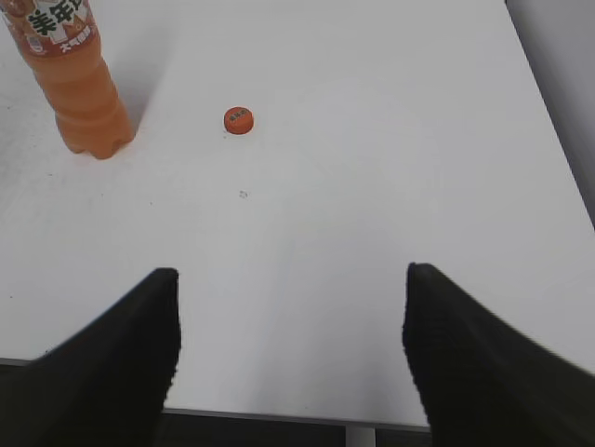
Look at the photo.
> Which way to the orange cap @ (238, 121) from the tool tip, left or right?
Should be left.
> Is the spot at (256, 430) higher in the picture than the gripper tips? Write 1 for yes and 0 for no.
0.
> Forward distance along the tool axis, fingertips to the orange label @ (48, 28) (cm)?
Roughly 23.7 cm.
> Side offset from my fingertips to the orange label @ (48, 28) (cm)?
It's 16.2 cm left.
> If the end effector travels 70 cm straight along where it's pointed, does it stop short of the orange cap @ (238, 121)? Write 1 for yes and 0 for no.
0
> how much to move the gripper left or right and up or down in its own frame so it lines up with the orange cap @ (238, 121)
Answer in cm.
It's 4.9 cm left and 3.5 cm down.
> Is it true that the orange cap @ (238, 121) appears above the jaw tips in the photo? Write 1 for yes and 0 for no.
1.
